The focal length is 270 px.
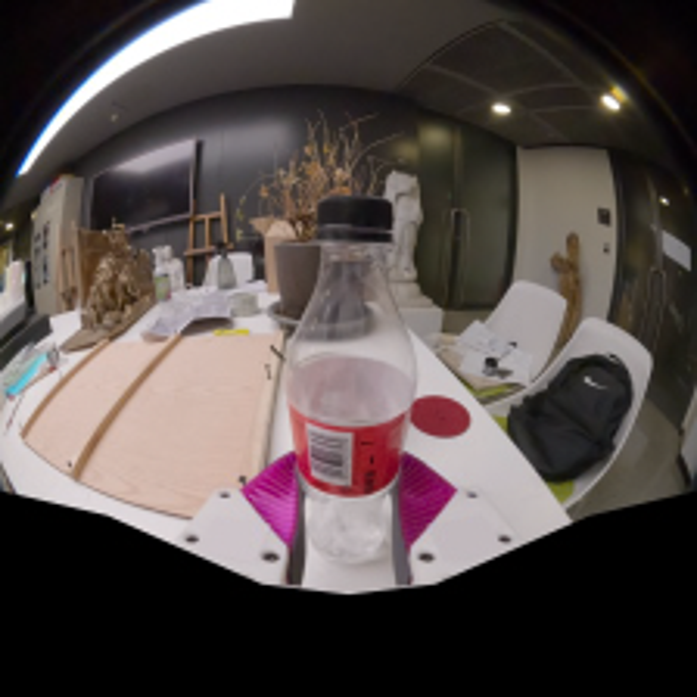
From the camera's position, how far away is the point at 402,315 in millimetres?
2183

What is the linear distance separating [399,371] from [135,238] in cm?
322.6

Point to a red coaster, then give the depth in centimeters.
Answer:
(440, 415), 35.8 centimeters

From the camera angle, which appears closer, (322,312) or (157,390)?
(322,312)

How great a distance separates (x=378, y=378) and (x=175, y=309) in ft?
3.013

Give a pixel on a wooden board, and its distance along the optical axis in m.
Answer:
[172,421], 0.310 m

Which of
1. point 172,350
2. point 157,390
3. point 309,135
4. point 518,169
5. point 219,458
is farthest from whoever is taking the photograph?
point 518,169

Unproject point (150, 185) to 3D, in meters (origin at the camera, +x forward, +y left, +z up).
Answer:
(1.757, 2.012, 1.634)

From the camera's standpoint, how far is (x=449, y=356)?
1.112 m

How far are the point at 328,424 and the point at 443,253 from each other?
344.1 centimetres

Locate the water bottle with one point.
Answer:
[353,374]

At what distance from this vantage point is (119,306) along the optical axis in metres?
0.657

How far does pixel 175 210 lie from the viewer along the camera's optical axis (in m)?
1.972

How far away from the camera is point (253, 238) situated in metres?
2.337

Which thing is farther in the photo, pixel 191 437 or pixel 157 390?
pixel 157 390

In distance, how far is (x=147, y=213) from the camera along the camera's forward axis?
1.880m

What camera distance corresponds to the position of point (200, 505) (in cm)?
20.2

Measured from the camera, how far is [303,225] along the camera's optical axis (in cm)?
58.8

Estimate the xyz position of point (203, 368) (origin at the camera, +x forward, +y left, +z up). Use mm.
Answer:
(452, 272, -40)

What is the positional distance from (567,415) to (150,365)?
1.020m

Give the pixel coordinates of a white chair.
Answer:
(633, 346)
